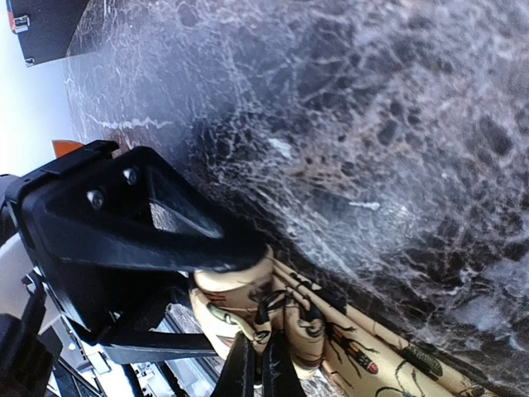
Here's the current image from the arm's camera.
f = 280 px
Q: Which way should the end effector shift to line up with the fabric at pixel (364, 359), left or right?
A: right
